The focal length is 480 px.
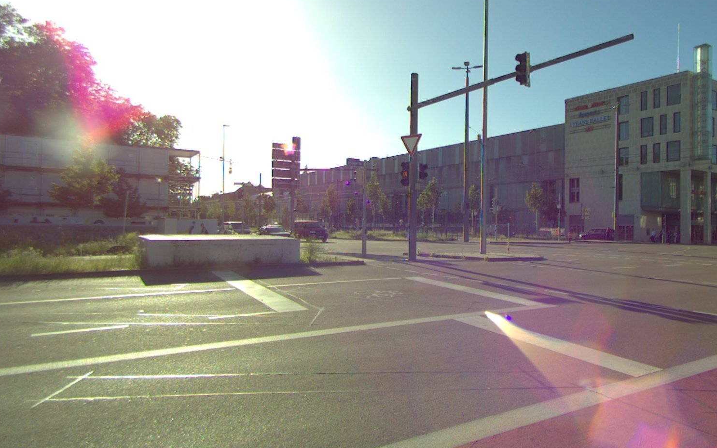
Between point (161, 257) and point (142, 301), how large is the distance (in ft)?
14.7

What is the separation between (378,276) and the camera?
10834 millimetres

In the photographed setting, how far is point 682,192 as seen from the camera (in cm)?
5755

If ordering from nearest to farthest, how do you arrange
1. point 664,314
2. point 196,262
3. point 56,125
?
point 664,314
point 196,262
point 56,125

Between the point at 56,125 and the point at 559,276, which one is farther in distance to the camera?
the point at 56,125

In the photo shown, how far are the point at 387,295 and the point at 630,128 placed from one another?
221ft

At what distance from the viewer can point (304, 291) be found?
8.70 metres

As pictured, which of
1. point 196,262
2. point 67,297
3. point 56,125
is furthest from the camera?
point 56,125

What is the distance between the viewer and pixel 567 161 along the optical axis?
2804 inches

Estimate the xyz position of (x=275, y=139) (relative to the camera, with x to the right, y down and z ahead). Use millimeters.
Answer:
(-5640, -5561, 32982)

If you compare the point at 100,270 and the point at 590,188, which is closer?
the point at 100,270

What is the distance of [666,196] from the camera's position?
6124 cm

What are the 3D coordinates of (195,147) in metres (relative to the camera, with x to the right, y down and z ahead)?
(-16.17, -7.34, 48.46)

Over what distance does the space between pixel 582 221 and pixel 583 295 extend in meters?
67.0

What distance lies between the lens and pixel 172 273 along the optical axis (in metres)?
11.2

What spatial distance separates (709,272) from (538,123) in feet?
223

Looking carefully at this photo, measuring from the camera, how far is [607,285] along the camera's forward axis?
10.1 m

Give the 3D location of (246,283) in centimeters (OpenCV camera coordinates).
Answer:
(-225, 115, 977)

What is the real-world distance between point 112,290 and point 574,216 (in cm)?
7182

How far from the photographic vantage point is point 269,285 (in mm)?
9561

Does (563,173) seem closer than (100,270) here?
No

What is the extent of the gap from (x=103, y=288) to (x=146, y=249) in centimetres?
290

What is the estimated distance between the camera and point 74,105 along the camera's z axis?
54765 mm
